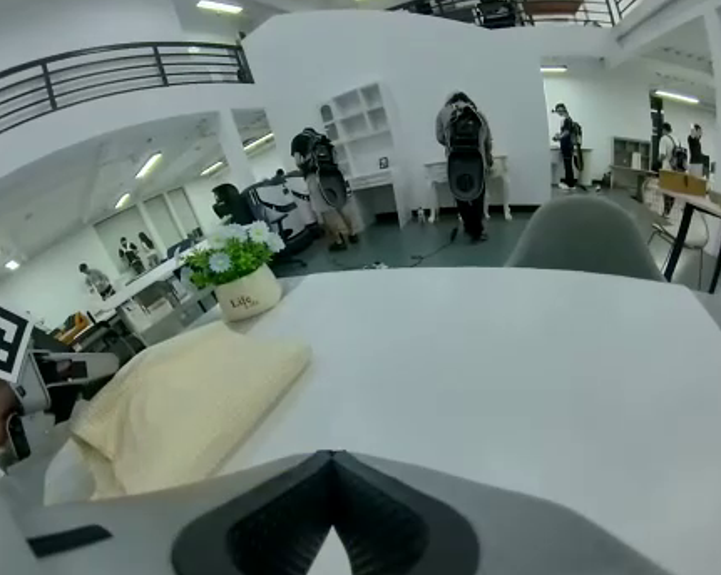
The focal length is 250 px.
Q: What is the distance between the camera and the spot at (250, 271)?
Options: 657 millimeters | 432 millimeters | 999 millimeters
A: 432 millimeters
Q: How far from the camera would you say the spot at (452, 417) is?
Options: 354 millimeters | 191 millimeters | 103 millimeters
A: 191 millimeters
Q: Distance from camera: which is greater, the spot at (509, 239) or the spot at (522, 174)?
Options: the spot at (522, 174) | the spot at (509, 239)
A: the spot at (522, 174)
